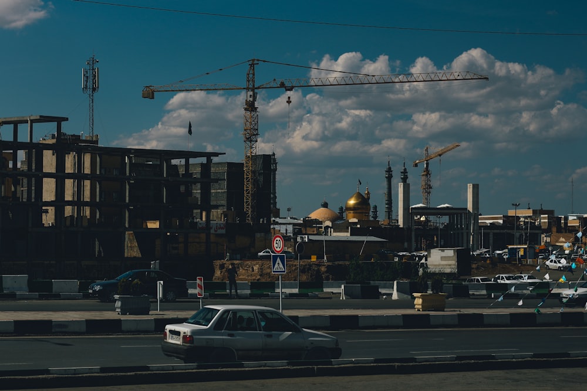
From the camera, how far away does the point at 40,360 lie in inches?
727

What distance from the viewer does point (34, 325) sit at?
25.1 metres

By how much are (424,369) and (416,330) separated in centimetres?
1140

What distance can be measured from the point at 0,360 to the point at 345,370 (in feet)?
26.2

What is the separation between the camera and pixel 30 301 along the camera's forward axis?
138ft

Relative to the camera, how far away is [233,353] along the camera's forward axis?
17328 mm

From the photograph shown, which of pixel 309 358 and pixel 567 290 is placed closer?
pixel 309 358

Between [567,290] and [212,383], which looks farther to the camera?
[567,290]

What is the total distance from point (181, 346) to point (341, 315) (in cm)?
1345

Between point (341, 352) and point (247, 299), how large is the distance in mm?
26720

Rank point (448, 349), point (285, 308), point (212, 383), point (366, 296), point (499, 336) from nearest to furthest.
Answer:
point (212, 383)
point (448, 349)
point (499, 336)
point (285, 308)
point (366, 296)

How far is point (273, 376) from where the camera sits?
649 inches

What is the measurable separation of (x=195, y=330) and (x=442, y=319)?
15.9 m

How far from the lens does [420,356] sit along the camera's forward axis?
800 inches

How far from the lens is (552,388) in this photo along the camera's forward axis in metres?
15.9

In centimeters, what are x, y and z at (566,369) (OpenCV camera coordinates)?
(656, 417, 1881)

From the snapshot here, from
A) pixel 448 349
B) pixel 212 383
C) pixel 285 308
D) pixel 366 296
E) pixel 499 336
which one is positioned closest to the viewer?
pixel 212 383

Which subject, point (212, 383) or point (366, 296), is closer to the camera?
point (212, 383)

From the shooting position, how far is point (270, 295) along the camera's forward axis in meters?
48.4

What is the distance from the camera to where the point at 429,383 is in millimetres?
16359

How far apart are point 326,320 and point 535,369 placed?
10.7m

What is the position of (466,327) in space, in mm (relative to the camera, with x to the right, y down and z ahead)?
(6766, 5169, 30656)

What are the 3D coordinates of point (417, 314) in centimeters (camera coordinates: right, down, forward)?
(473, 456, 2995)
